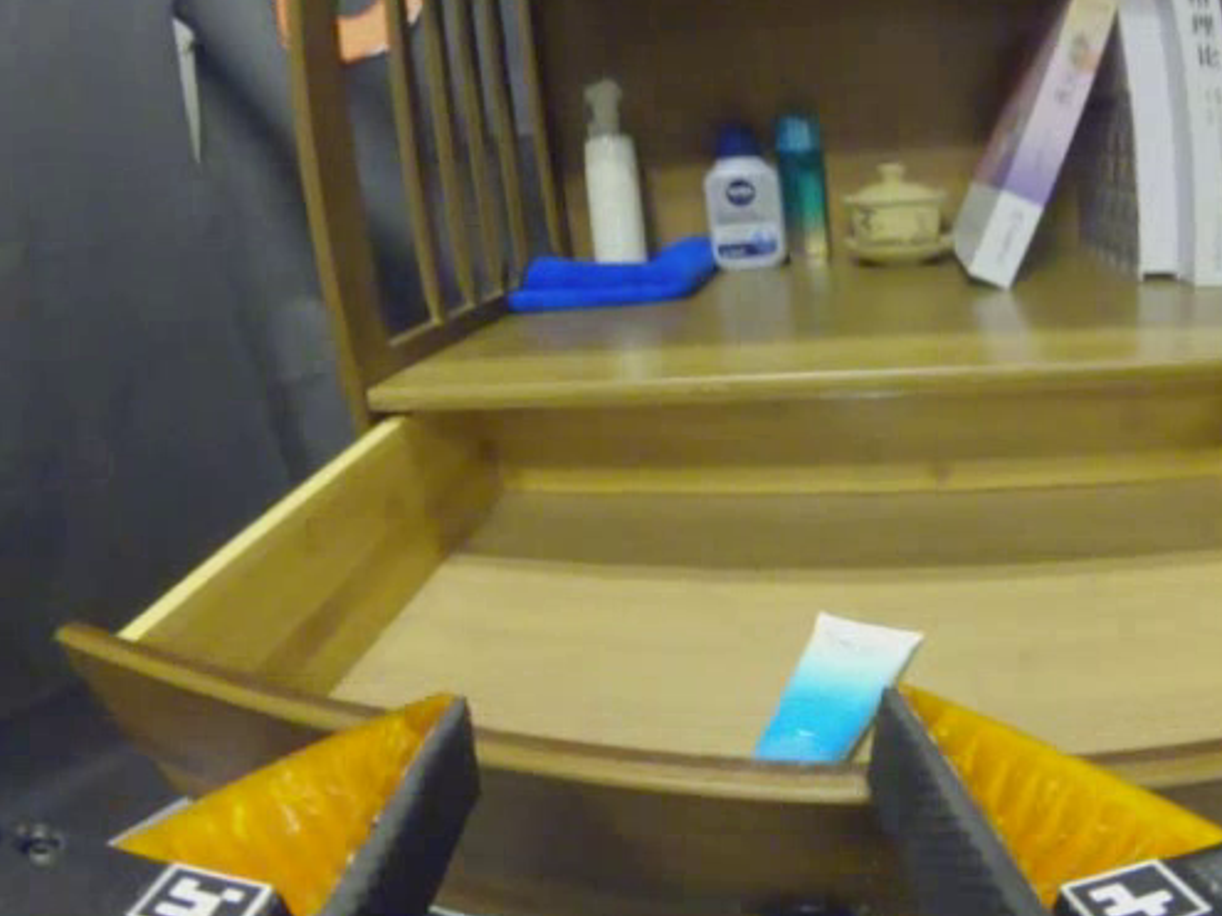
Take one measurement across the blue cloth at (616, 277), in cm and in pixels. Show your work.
Real span ≈ 14.7 cm
Edge pixels: (515, 290), (711, 265)
Apparent span = √((711 - 515)² + (290 - 265)²) = 198 px
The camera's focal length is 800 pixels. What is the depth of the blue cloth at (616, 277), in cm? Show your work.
Distance from the camera = focal length · real span / apparent span = 800 · 14.7 / 198 = 59.4 cm
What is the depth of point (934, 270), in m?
0.566
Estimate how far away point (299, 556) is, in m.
0.323
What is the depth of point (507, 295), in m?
0.573
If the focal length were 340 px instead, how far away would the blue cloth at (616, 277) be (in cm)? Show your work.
Distance from the camera = focal length · real span / apparent span = 340 · 14.7 / 198 = 25.2 cm
